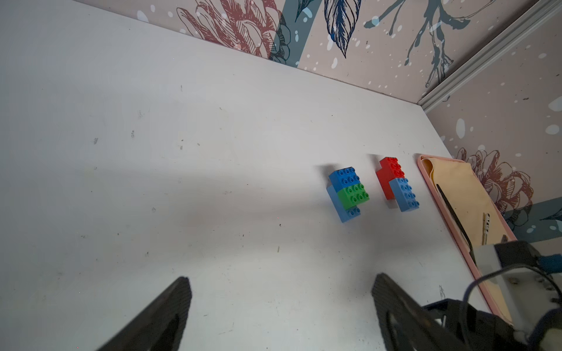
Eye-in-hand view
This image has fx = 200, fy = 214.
end effector tip to the green brick seen at [352, 195] distance (centimeters) = 27.2
TCP to the blue brick seen at [402, 193] along tool axis (centimeters) = 27.2
the blue brick seen at [402, 193] left/right of gripper = right
